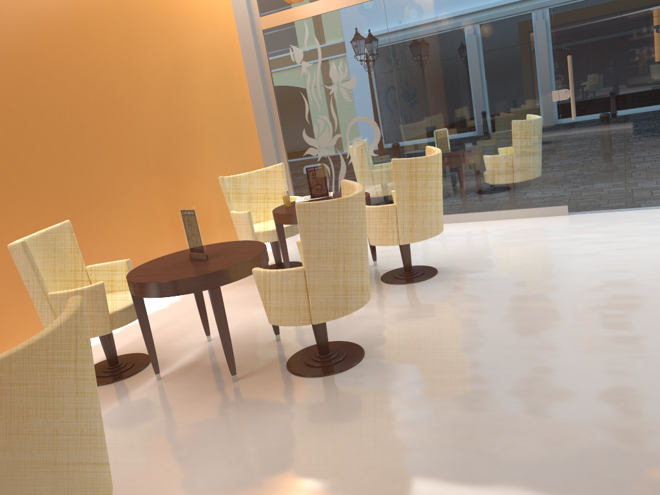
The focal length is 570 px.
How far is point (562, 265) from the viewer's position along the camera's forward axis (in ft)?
14.3

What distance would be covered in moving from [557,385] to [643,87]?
12.4ft

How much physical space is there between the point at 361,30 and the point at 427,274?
3.05 m

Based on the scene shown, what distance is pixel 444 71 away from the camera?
5987 mm

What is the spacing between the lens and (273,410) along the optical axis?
293cm

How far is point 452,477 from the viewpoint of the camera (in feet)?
7.17

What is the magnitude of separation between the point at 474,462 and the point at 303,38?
18.0 feet

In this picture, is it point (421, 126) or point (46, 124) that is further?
point (421, 126)

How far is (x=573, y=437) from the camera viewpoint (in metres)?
2.29

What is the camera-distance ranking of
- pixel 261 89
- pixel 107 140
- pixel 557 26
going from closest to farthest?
1. pixel 107 140
2. pixel 557 26
3. pixel 261 89

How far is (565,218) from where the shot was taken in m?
5.74

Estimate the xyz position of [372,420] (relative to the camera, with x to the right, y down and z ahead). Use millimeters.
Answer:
(198, 811, 2680)

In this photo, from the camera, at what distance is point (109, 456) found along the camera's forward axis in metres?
2.78

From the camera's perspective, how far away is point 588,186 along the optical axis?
5685 millimetres

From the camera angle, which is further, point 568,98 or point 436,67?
point 436,67

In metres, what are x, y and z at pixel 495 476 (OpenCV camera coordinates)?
(0.62, 0.86, 2.15)

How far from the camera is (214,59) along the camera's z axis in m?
6.42

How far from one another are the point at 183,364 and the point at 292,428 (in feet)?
4.21

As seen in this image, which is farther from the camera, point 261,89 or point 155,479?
point 261,89

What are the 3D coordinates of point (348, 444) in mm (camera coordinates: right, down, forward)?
(81, 869, 2521)

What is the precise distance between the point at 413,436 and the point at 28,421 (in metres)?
1.58

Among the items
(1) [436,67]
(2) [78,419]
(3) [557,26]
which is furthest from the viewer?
(1) [436,67]

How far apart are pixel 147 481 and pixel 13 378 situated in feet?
4.30
